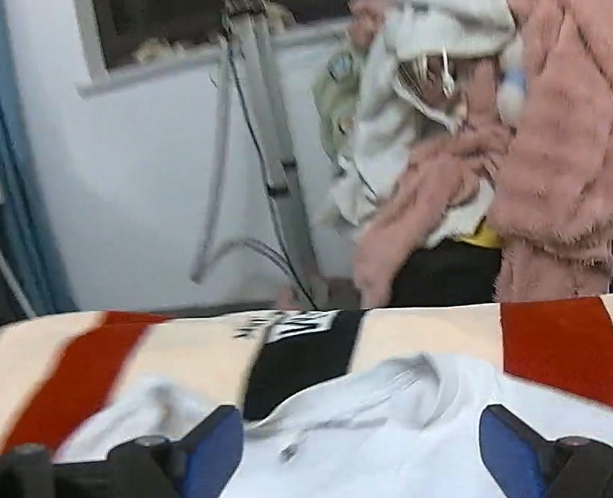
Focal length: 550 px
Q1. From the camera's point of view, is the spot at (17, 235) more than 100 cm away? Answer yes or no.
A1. yes

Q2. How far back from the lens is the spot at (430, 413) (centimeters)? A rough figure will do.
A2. Close to 35 cm.

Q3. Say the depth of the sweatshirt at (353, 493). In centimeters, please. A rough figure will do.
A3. That's 31 cm.

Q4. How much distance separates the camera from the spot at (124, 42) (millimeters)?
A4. I'd say 1589 mm.

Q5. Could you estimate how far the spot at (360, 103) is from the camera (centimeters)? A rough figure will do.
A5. 108 cm from the camera.

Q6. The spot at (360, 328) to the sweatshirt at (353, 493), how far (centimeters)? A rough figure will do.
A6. Best guess: 17 cm.

